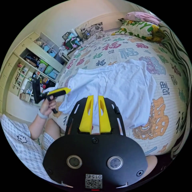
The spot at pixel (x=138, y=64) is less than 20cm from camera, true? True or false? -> false
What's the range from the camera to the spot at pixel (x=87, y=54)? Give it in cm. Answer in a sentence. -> From the lens, the spot at pixel (x=87, y=54) is about 64.9cm away.
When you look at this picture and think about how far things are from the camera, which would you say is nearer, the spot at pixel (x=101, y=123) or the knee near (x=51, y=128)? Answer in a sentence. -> Checking the spot at pixel (x=101, y=123) against the knee near (x=51, y=128), the one with less depth is the spot at pixel (x=101, y=123).
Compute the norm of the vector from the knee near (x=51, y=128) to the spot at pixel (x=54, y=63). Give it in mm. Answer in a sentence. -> The spot at pixel (x=54, y=63) lies at a distance from the knee near (x=51, y=128) of about 2870mm.
